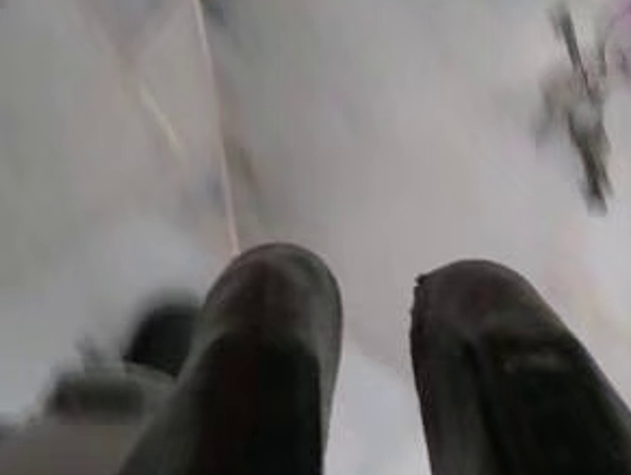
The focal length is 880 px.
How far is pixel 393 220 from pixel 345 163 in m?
0.054

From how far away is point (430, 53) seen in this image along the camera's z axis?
2.112ft

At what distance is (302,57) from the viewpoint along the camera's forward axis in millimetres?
637

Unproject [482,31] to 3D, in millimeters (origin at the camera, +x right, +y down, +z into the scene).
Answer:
(123, -152, 646)

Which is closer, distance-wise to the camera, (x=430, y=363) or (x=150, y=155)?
(x=430, y=363)

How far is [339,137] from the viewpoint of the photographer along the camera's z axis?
64.1 centimetres

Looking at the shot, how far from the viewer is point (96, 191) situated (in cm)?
63.2

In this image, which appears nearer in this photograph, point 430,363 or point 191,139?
point 430,363

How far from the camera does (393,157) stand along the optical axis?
2.113 ft

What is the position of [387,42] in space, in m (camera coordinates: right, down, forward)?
(0.052, -0.142, 0.641)

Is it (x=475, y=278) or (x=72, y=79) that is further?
(x=72, y=79)

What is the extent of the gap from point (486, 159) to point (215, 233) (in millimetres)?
206

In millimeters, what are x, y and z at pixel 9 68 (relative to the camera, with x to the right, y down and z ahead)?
(-217, -120, 627)

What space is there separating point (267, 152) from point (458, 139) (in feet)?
0.461

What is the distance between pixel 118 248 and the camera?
2.081 feet

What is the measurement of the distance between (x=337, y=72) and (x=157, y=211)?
0.164 m

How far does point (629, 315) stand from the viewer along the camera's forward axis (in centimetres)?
66.0

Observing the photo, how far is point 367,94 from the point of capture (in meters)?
0.641

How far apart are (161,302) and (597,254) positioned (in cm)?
32.4

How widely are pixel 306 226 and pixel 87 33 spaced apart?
0.208 metres

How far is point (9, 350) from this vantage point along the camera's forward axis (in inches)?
24.94
